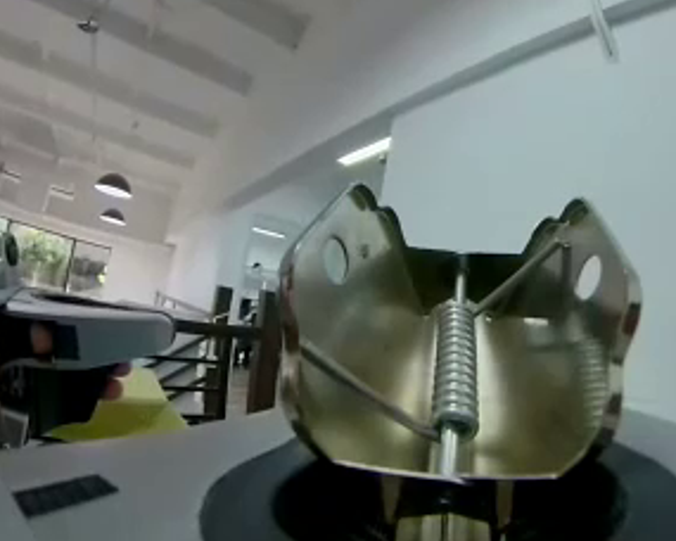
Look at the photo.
Question: depth of point (169, 122)
Measure in inches. Just the number.
Answer: 204.0

Question: i need the depth for point (513, 91)
Measure in inches. Just the number.
Answer: 40.4

Question: I need to know which of point (366, 103) and point (501, 221) is farther from the camera.
Answer: point (366, 103)

Question: Give me the range from the camera to point (150, 380). Measure in inches. Just the number.
Answer: 70.8

Question: From where this photo was taken, how far away is point (492, 22) (inches)? Just the number.
Answer: 42.7

